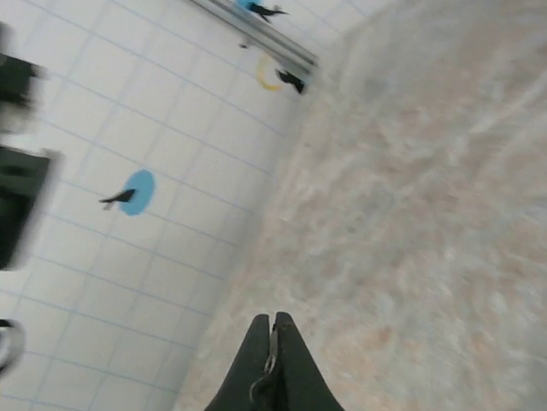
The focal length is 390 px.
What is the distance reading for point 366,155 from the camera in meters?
0.437

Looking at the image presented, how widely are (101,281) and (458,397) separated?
1.898 feet

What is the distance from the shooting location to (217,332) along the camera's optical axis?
1.992 feet

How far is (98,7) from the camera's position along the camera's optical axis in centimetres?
64.4

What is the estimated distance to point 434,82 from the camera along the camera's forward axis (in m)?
0.380

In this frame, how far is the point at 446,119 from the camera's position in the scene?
343mm

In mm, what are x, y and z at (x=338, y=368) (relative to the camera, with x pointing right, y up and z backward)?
(55, -138, -335)

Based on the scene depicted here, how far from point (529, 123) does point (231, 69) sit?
576mm

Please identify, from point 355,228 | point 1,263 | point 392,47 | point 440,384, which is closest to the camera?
point 1,263

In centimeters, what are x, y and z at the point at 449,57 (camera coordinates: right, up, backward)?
(17.1, 14.5, -37.6)

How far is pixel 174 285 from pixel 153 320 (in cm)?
7.0

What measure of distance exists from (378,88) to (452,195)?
0.725ft

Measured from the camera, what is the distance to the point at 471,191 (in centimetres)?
28.8

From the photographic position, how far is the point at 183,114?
0.704 metres

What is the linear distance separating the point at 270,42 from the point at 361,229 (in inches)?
19.66

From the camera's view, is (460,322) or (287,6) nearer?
(460,322)

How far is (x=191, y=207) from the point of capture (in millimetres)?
711

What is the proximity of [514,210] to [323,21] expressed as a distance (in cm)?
52.9

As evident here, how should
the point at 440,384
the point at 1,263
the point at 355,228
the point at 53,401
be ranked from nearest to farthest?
the point at 1,263 < the point at 440,384 < the point at 355,228 < the point at 53,401

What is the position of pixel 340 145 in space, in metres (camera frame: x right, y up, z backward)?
(0.086, 0.077, -0.502)

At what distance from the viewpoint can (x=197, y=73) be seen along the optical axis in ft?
2.340

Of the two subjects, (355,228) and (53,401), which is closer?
(355,228)

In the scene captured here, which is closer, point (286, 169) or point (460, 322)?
point (460, 322)
